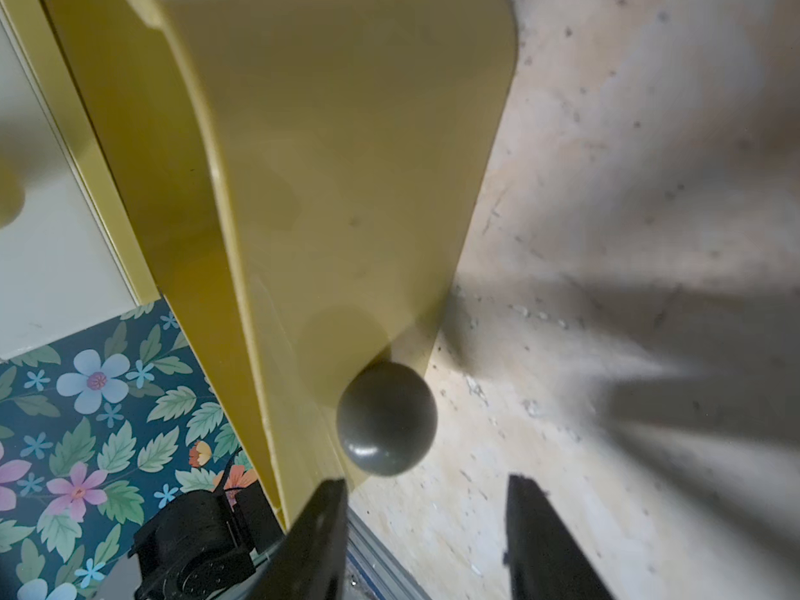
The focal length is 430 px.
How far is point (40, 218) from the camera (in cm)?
18.2
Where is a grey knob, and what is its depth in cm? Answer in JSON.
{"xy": [388, 409], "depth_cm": 11.0}
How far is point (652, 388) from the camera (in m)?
0.08
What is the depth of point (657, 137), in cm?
6.7
